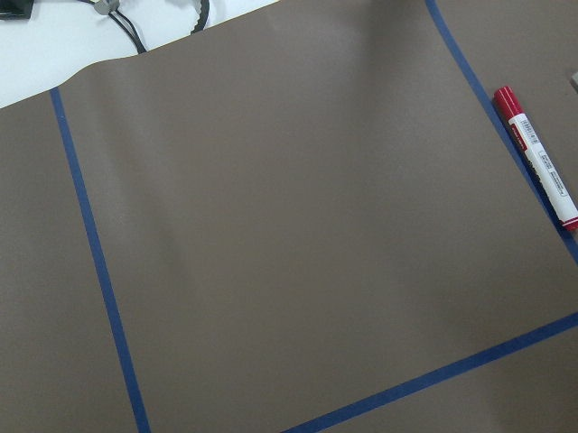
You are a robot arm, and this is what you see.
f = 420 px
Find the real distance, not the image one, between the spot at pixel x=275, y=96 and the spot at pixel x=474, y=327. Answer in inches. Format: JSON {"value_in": 11.2}
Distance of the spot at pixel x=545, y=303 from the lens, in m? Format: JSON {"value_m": 0.355}
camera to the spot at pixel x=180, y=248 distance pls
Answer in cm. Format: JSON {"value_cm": 39.2}
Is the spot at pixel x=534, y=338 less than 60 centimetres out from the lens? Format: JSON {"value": true}
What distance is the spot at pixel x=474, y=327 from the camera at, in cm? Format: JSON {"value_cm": 35.4}
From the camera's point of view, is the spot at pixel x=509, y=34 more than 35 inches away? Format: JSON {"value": false}
